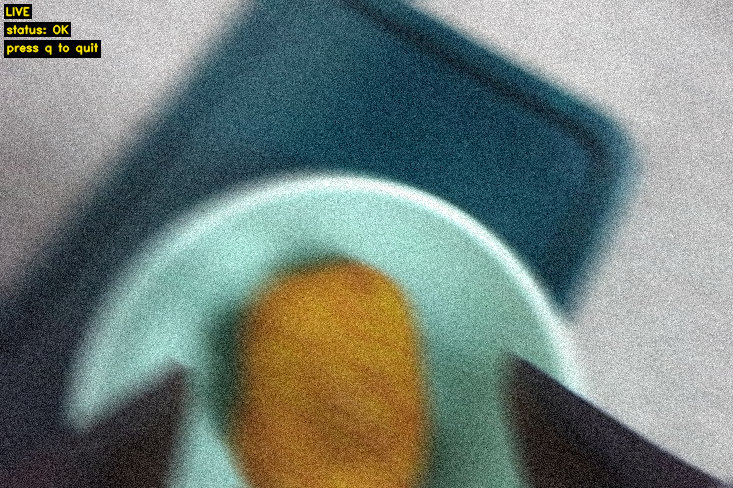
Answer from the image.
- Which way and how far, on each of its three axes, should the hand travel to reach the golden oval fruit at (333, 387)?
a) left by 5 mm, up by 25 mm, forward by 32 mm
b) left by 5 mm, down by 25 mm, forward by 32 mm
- b
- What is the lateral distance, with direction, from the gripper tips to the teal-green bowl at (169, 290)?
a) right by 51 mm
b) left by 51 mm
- b
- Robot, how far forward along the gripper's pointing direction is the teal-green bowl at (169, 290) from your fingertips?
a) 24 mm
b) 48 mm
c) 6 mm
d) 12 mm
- b
